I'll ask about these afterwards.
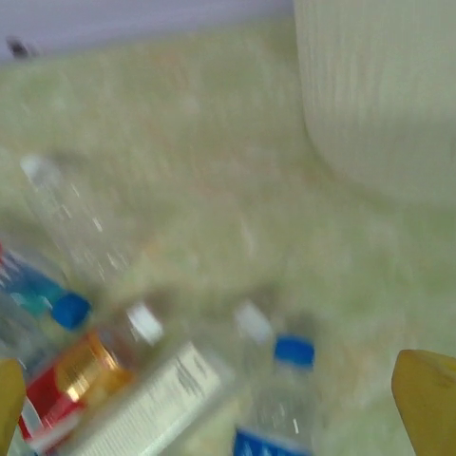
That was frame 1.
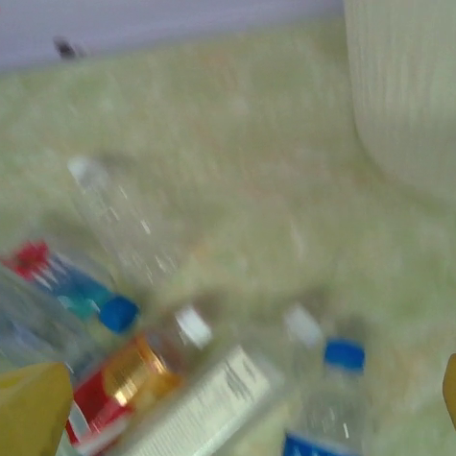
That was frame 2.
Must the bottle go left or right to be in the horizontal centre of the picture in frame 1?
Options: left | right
right
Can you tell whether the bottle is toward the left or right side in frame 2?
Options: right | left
left
